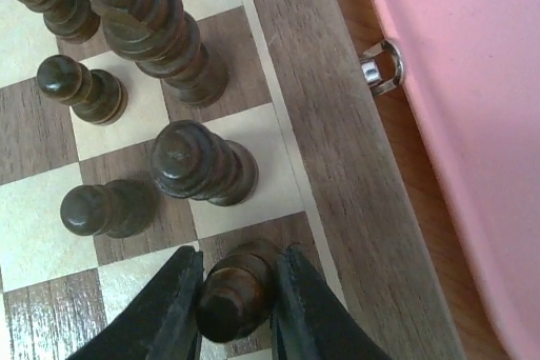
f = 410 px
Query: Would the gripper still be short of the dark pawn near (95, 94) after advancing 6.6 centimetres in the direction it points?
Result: no
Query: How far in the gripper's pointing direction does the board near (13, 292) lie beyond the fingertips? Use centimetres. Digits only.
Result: 1.3
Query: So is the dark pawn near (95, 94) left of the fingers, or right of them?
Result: left
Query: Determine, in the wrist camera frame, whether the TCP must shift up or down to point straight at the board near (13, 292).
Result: down
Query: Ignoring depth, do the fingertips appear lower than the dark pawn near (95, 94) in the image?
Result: yes
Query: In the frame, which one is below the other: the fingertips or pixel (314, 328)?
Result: pixel (314, 328)
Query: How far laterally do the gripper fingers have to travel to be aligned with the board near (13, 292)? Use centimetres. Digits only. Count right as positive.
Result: -6.6
